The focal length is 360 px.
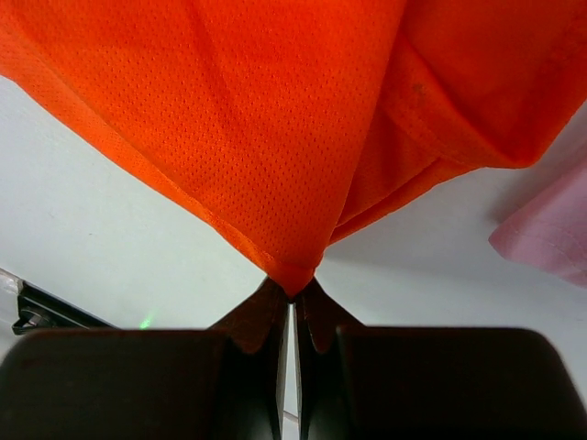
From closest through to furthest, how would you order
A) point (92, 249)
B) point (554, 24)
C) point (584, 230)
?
point (554, 24), point (584, 230), point (92, 249)

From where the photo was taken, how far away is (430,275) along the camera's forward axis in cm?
15.2

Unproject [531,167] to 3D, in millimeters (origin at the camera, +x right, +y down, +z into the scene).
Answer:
(72, -15, 106)

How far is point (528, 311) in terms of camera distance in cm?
15.1

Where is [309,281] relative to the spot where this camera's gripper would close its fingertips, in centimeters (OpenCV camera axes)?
(0.6, -0.1, -3.4)

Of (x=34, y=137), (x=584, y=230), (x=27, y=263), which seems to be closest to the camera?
(x=584, y=230)

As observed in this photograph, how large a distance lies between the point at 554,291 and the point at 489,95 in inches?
3.64

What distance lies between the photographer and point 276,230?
3.95 inches

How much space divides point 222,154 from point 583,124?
95 millimetres

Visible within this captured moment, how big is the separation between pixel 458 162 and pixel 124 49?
0.304ft

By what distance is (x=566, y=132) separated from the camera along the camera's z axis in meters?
0.10

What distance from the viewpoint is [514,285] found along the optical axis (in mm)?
143

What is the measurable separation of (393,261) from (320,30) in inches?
3.98

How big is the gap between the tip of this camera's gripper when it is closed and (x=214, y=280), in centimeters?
6.7

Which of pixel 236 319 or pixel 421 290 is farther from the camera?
pixel 421 290

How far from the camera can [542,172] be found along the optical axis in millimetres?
106

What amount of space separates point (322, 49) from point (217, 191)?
4.4cm

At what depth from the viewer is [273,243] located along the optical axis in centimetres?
10.3

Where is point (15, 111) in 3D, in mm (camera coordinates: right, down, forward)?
(-113, -44, 146)

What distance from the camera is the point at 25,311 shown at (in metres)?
0.30

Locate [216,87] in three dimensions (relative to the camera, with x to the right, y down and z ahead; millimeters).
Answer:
(-18, -31, 86)

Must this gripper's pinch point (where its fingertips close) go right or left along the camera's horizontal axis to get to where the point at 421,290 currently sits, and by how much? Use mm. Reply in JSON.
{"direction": "right", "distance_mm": 58}

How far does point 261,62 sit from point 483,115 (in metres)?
0.06

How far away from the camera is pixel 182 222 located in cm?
17.0

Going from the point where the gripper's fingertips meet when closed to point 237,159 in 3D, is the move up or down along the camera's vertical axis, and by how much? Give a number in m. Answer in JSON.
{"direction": "up", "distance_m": 0.036}
